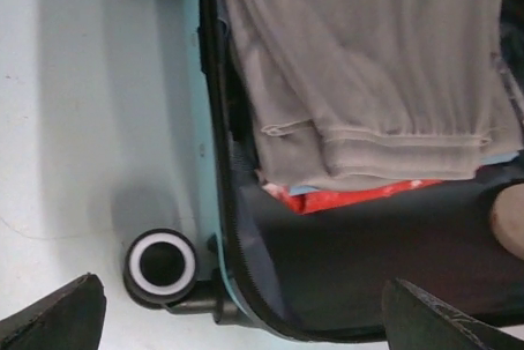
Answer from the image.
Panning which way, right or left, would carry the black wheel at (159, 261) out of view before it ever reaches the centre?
right
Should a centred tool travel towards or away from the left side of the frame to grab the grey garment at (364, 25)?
away from
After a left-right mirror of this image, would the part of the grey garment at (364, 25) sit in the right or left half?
left
